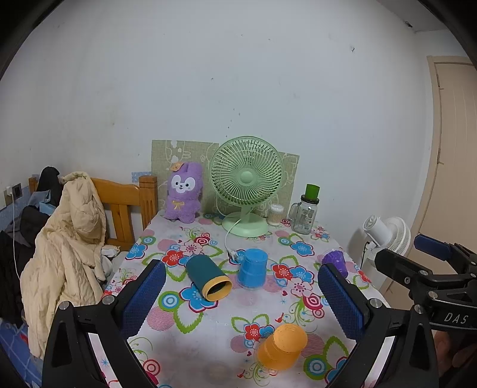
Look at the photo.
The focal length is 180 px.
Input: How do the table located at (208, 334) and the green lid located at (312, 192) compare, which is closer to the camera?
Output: The table.
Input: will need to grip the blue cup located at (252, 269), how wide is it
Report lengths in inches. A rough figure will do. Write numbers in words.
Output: Two inches.
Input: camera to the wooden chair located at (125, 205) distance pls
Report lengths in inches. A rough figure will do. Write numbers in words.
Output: Twenty-seven inches.
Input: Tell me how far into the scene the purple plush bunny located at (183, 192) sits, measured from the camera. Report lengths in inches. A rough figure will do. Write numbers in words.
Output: Twenty-five inches.
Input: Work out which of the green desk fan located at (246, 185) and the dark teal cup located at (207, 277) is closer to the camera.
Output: The dark teal cup.
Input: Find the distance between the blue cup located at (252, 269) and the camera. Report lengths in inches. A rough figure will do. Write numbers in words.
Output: Fifteen inches.
